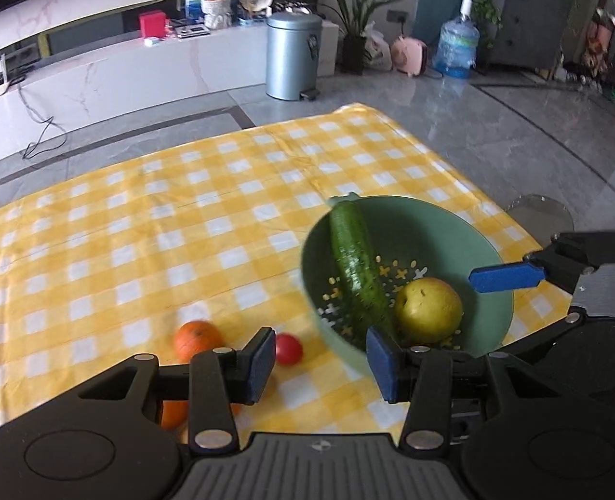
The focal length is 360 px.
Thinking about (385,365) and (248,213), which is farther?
(248,213)

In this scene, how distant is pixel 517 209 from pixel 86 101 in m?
1.73

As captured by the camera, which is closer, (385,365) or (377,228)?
(385,365)

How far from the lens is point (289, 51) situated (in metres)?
1.44

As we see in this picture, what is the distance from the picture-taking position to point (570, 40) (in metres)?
2.64

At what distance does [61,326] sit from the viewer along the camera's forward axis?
0.32 m

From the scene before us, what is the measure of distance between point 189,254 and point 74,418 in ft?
1.17

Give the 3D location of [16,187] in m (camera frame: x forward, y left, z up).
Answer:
(1.113, 1.213, 0.258)

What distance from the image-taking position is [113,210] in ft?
1.46

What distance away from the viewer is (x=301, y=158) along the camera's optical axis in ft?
1.79

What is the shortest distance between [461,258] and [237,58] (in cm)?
161.9

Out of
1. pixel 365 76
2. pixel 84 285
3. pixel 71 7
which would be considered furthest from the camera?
pixel 365 76

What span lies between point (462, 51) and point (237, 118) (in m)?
1.65

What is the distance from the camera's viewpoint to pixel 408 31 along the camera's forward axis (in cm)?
214.0

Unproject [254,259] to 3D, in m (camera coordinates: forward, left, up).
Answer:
(0.405, 0.060, -0.011)

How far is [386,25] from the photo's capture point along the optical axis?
6.720 ft

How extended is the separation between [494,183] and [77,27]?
2.08 m

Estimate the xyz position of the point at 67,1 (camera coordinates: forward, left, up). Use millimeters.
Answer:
(1107, 1158, 1176)

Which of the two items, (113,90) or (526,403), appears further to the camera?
(113,90)

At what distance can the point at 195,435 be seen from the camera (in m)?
0.06

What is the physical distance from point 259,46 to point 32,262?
1580mm

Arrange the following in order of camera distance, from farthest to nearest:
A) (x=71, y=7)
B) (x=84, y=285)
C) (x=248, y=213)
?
(x=71, y=7), (x=248, y=213), (x=84, y=285)

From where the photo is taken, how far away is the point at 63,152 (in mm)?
1267
